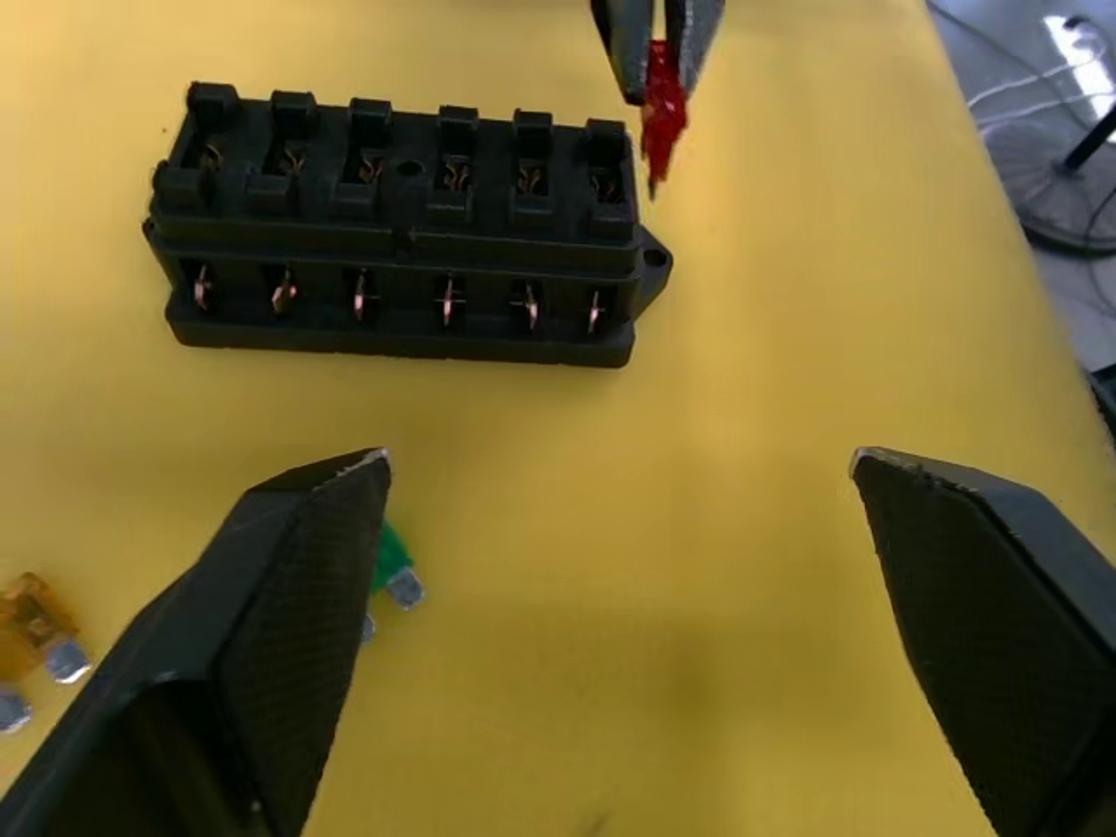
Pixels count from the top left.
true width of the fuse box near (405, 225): 49 millimeters
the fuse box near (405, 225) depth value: 128 millimeters
